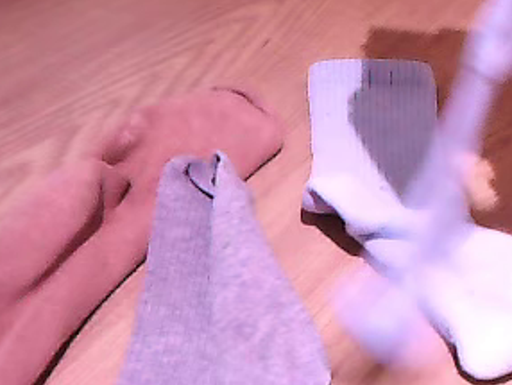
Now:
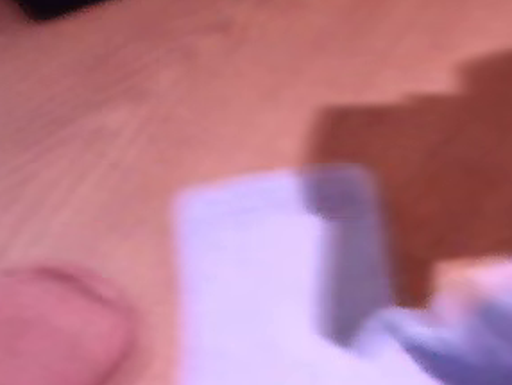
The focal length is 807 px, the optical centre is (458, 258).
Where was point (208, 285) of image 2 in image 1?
[332, 117]
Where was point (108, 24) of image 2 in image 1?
out of view
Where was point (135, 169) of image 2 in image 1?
[279, 45]
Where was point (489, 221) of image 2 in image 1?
[505, 112]
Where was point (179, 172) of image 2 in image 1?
[309, 52]
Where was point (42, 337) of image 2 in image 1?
[228, 131]
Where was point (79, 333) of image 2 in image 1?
[251, 133]
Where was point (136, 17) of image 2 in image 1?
out of view
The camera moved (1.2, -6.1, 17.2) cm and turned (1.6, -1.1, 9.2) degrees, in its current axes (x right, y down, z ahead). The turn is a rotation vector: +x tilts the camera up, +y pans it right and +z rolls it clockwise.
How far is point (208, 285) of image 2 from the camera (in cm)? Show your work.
Match in image 1: (332, 117)
Lens distortion: small
Corrected for the turn = (332, 117) rotated by (-1.6, 1.1, -9.2) degrees = (329, 161)
Disparity in y = 161 - 285 = -124 px
Pixels from centre = 161 - 258 = -97 px
Depth = (focal length * move down - pixels from centre * move ahead) / disparity = (807 * (-6.1) - (-97) * 17.2) / (-124) = (-4922.7 - (-1668.4)) / (-124) = -3254.3 / (-124) = 26.2 cm
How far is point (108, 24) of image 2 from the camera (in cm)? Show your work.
Match in image 1: out of view, so can't triangulate
Depth: about 41.2 cm
